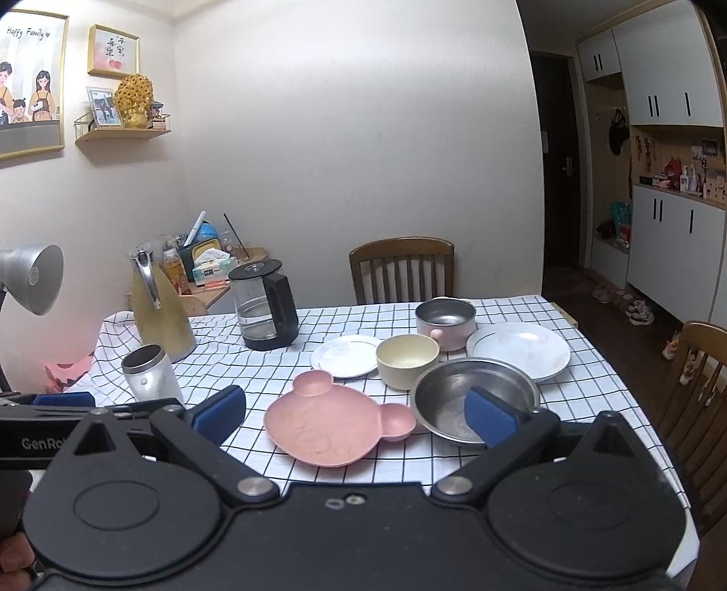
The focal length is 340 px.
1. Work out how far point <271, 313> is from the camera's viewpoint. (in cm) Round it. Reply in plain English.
Along the camera's viewing axis, point <271, 313> is 71 cm out.
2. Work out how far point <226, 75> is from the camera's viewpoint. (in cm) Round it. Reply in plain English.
Along the camera's viewing axis, point <226, 75> is 117 cm out.
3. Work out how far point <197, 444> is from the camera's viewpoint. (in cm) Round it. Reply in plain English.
Along the camera's viewing axis, point <197, 444> is 7 cm out.
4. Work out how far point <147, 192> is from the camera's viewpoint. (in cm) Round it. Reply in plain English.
Along the camera's viewing axis, point <147, 192> is 111 cm out.
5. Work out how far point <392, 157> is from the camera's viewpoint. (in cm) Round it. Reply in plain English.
Along the camera's viewing axis, point <392, 157> is 128 cm out.
